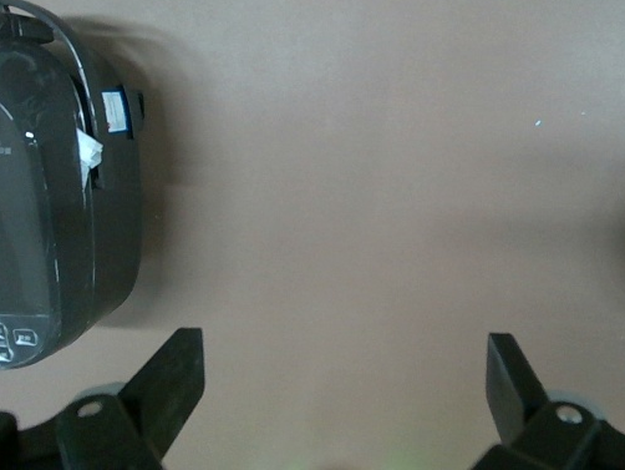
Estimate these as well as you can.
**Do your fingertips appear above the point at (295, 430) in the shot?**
Yes.

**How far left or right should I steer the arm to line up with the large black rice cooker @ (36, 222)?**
Left 31.5 cm.

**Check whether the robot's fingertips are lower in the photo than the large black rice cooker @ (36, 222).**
Yes.

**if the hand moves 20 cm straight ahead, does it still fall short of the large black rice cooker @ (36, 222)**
Yes.

